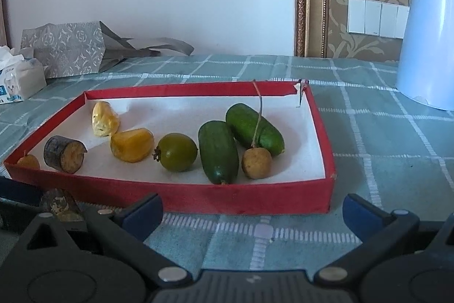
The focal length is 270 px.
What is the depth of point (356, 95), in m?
0.405
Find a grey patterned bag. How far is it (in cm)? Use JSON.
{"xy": [80, 47], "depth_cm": 51.6}
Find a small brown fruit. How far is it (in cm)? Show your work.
Pixel: (255, 163)
Edge pixels: (241, 163), (271, 163)
Size in pixels = 271 - 241 = 30 px
Real size ≈ 2.4 cm
Distance = focal length × real size / size in pixels = 270 × 2.4 / 30 = 21.6 cm
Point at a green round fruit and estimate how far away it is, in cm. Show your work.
Pixel: (176, 152)
Edge pixels: (167, 170), (185, 134)
Size in pixels = √((185 - 167)² + (170 - 134)²) = 40 px
Real size ≈ 3.5 cm
Distance = focal length × real size / size in pixels = 270 × 3.5 / 40 = 23.6 cm
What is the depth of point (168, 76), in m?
0.491
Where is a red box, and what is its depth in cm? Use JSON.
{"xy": [308, 195], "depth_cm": 18.1}
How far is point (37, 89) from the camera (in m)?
0.476
